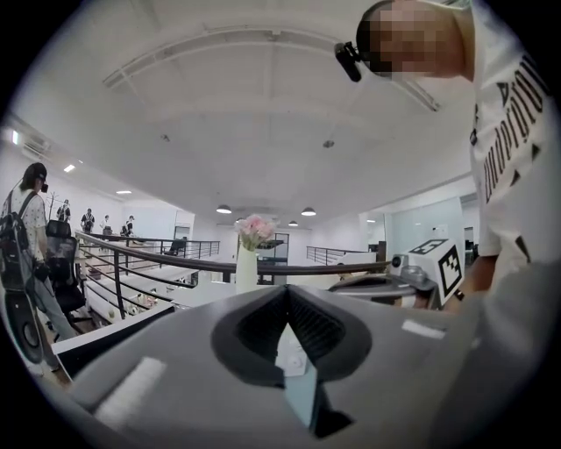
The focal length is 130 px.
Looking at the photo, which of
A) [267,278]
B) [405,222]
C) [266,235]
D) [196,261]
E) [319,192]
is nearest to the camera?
[266,235]

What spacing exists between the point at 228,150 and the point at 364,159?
3.76 meters

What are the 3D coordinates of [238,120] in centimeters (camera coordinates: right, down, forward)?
(-90.7, -213.3, 227.8)

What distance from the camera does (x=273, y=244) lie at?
8179 mm

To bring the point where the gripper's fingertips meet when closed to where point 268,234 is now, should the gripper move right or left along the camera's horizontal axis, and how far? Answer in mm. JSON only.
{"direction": "left", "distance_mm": 50}

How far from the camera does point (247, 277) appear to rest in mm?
422

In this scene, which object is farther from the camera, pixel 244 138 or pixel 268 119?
pixel 244 138

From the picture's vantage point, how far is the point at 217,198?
5989mm

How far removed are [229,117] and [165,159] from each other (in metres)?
2.22

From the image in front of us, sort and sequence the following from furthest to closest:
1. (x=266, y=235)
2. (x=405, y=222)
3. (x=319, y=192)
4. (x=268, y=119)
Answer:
(x=319, y=192), (x=405, y=222), (x=268, y=119), (x=266, y=235)

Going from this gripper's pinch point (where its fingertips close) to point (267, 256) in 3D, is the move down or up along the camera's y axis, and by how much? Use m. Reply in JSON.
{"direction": "down", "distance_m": 2.060}

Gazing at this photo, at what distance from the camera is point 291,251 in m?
8.07

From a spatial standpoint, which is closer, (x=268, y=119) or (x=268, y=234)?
(x=268, y=234)

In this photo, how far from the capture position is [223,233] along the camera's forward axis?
776.7 cm

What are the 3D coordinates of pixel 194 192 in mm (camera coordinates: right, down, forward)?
(-3411, -1169, 4491)

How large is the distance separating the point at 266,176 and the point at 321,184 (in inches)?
79.26

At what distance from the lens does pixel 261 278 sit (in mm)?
8198

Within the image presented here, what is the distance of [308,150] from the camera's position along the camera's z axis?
10.247 ft

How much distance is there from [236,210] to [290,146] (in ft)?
17.76

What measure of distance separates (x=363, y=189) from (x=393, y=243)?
7.857 feet

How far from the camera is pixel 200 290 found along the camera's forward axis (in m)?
0.45

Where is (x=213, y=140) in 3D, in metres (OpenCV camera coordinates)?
(-1.726, -2.056, 2.777)

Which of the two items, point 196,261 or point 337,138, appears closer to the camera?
point 196,261

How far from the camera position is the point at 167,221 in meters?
4.88

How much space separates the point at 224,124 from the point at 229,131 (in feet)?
0.77

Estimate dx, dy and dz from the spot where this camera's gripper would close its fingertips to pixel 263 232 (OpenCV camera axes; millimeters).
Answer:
(-65, -23, 280)

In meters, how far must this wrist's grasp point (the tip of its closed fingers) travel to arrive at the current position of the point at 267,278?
9.08
